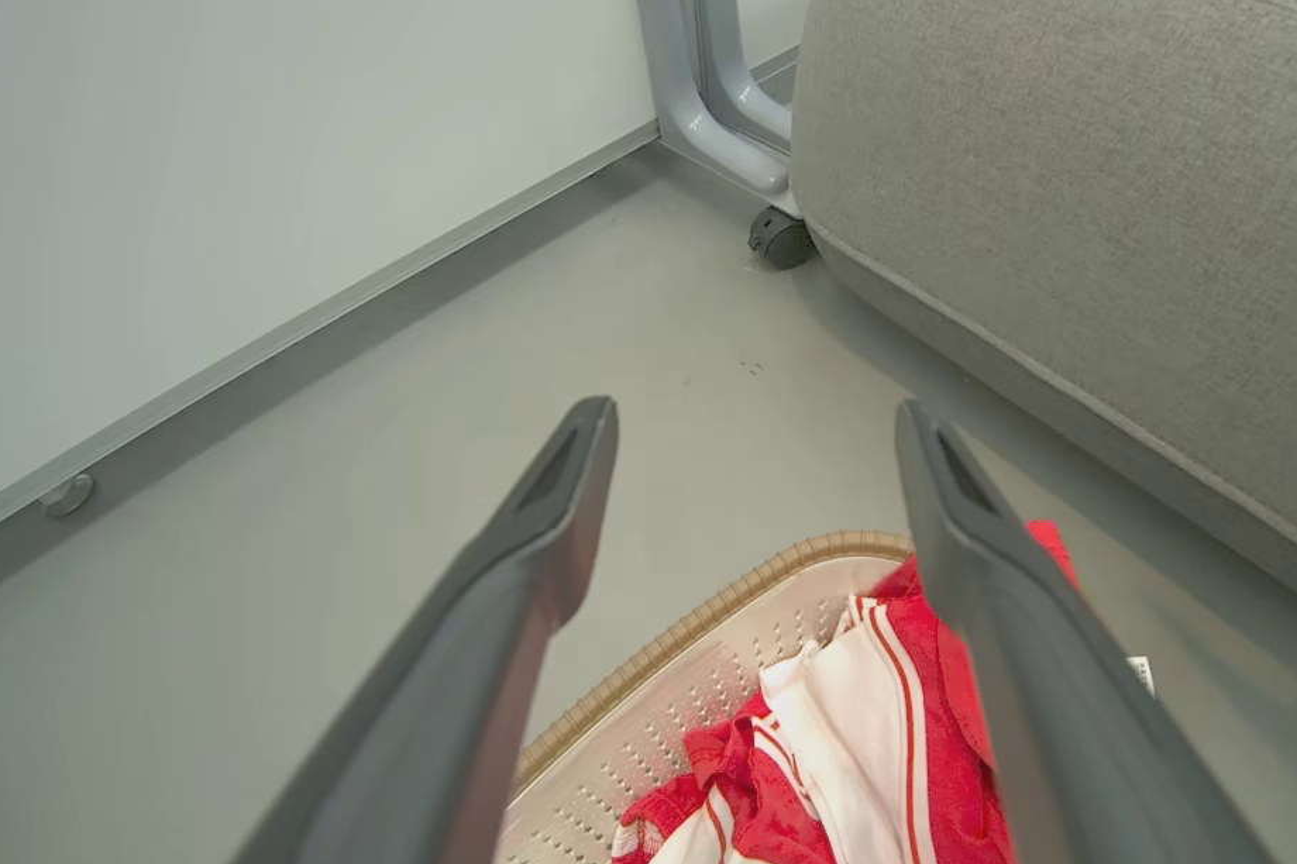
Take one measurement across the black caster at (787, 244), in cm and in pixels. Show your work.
Actual span ≈ 6.3 cm
Endpoints: (755, 218), (808, 260)
Span in the image = √((808 − 755)² + (260 − 218)²) = 68 px
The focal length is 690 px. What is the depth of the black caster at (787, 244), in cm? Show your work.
Distance from the camera = focal length × actual span / span in the image = 690 × 6.3 / 68 = 63.9 cm
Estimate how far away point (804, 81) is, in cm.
45.3
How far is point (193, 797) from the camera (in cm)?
39.4
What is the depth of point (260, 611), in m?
0.464
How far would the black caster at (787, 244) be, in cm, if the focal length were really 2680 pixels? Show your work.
Distance from the camera = focal length × actual span / span in the image = 2680 × 6.3 / 68 = 248.3 cm
